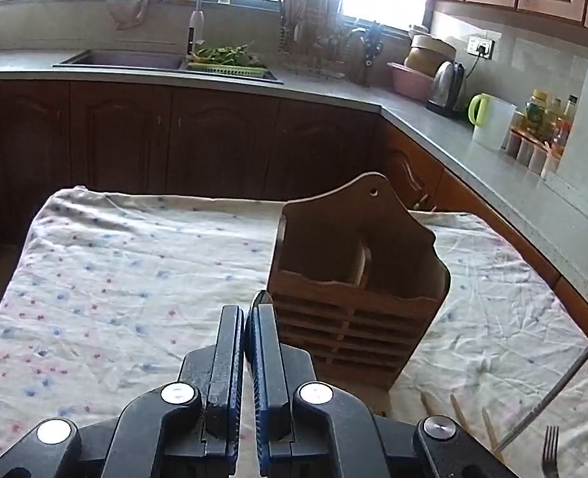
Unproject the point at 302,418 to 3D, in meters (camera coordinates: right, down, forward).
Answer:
(0.003, 0.037, 0.077)

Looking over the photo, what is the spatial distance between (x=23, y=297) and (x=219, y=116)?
101.5 centimetres

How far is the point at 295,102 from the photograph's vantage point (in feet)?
4.174

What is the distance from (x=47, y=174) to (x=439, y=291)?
1.366 m

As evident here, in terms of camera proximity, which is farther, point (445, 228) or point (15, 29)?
point (15, 29)

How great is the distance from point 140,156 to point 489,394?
123.5 cm

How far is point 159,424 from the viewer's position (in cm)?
6.8

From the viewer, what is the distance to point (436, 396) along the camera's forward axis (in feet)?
1.211

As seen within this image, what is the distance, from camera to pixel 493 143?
1.156 m

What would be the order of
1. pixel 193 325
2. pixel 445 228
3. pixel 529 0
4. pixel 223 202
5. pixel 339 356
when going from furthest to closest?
pixel 529 0 → pixel 445 228 → pixel 223 202 → pixel 193 325 → pixel 339 356

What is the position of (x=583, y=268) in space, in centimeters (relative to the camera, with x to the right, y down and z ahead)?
(51.5, 6.0, 57.2)

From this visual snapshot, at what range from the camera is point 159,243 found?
1.603 feet

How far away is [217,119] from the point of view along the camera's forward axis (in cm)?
125.4

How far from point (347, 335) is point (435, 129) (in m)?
1.041

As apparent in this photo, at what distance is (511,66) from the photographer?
53.05 inches

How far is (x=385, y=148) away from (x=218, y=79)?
1.935ft

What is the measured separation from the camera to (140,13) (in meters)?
1.422

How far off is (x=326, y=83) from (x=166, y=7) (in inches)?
29.88

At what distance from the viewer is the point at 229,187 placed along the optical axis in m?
1.401

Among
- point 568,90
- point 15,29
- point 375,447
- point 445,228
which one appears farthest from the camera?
point 15,29

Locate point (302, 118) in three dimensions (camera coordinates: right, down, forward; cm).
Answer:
(3.2, -40.2, 130.7)

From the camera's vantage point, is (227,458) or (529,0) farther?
(529,0)
